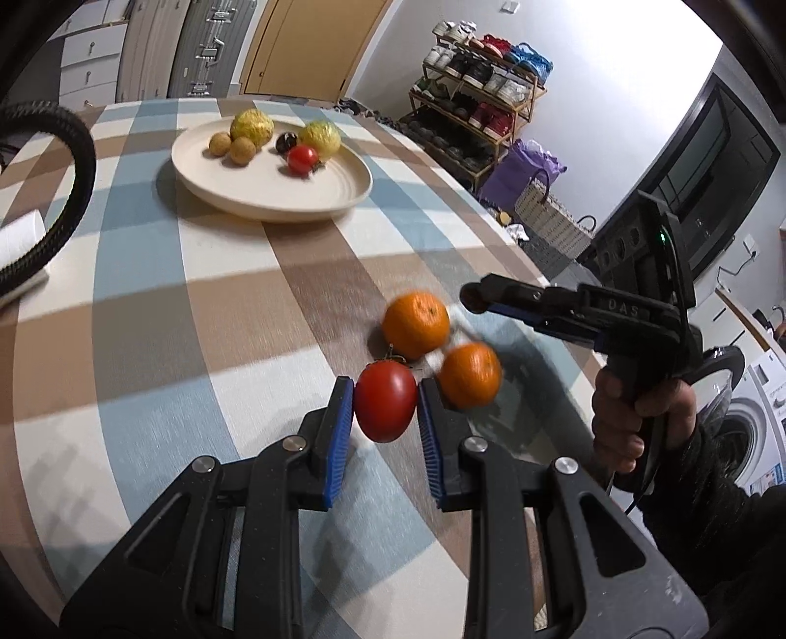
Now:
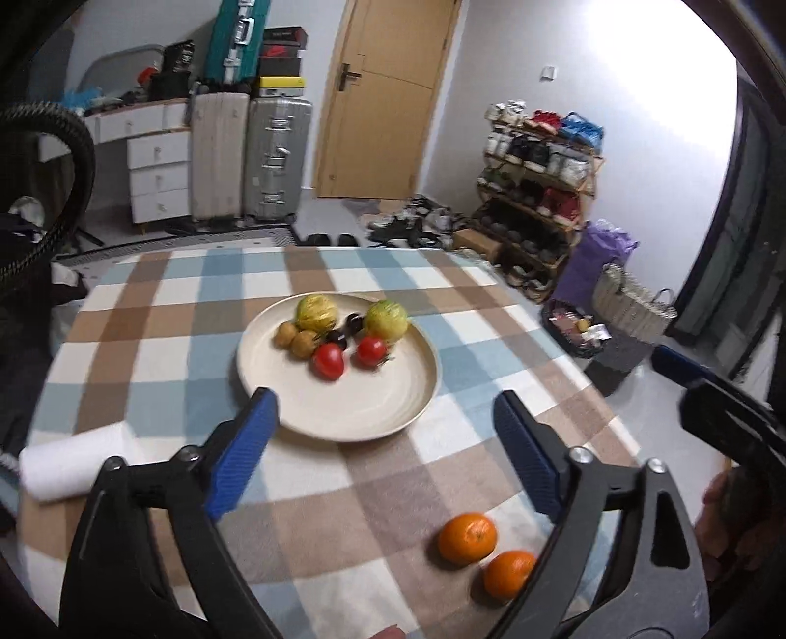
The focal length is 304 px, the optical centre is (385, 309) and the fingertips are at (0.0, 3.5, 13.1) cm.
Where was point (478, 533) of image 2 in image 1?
[429, 310]
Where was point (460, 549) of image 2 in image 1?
[409, 323]
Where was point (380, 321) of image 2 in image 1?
[315, 134]
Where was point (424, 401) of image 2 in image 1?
[357, 198]
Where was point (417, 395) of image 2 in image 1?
[348, 197]
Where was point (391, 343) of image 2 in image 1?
[323, 157]
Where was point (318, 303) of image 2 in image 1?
[255, 114]
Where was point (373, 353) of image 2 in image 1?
[306, 159]
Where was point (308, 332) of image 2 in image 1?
[242, 139]
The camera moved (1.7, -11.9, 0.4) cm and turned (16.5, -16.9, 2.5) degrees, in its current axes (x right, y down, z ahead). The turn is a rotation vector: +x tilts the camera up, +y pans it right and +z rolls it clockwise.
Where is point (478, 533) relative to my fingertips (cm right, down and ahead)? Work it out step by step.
In image 1: (429, 310)
Lens distortion: too large to triangulate
Estimated depth ≈ 17.7 cm
Right of the camera ≈ 7.1 cm
Down from the camera ≈ 17.1 cm
Offset = (right, down, depth) - fingertips = (7.1, 17.1, 17.7) - (0.0, 3.5, 13.1) = (7.1, 13.6, 4.6) cm
Would closing now pinch that exact spot? no
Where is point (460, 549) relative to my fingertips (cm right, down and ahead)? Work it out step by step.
In image 1: (409, 323)
Lens distortion: too large to triangulate
Estimated depth ≈ 17.2 cm
Right of the camera ≈ 5.7 cm
Down from the camera ≈ 18.2 cm
Offset = (right, down, depth) - fingertips = (5.7, 18.2, 17.2) - (0.0, 3.5, 13.1) = (5.7, 14.7, 4.1) cm
Would closing now pinch that exact spot? no
